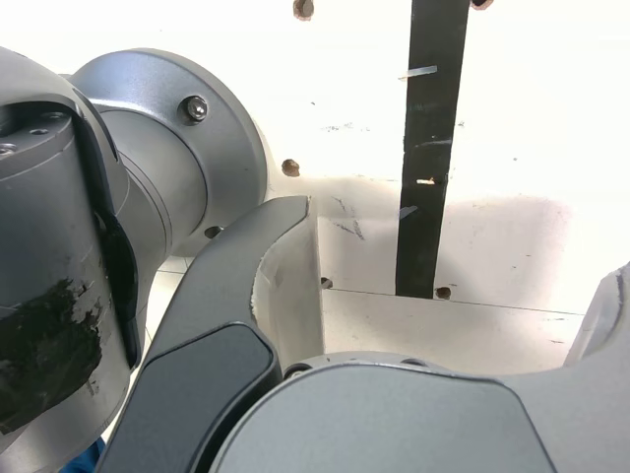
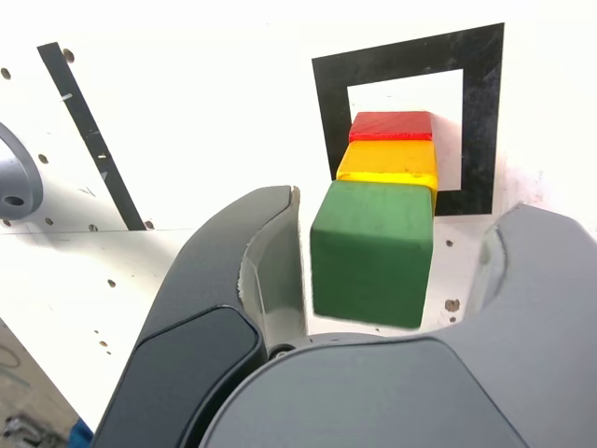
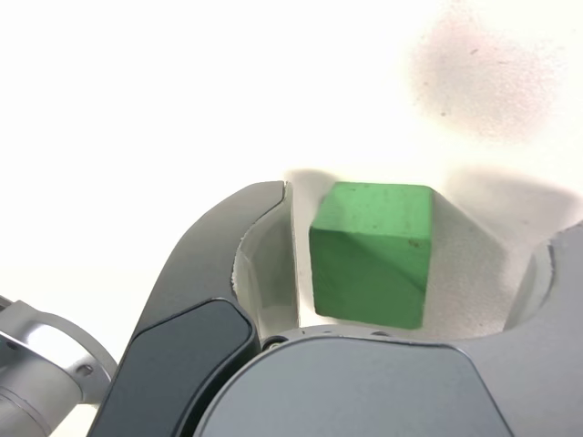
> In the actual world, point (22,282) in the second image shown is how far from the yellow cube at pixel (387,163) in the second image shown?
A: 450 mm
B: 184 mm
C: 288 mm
A
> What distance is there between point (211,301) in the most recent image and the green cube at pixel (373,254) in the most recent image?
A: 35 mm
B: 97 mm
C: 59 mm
C
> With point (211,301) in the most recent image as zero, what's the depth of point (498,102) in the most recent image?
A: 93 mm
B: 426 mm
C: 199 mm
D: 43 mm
D
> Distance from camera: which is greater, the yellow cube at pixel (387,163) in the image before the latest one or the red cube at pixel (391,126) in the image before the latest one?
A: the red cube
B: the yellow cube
A
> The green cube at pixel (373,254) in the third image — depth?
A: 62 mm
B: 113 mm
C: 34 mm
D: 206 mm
B
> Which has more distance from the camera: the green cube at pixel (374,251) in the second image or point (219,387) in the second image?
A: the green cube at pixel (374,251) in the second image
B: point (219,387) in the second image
A
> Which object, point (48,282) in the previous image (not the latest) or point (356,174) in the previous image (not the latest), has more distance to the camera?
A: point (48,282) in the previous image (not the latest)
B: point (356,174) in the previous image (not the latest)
A
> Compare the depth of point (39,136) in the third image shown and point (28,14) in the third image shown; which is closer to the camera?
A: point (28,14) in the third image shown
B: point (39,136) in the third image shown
A
